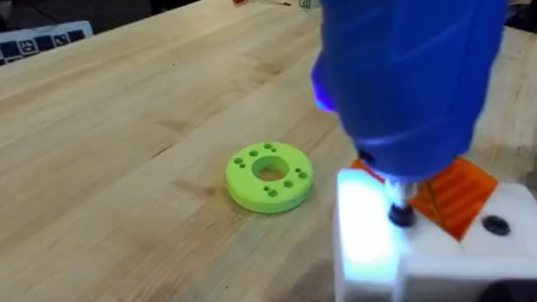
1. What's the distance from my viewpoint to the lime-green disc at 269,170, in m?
0.399 m
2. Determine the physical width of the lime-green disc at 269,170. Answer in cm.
8.6 cm
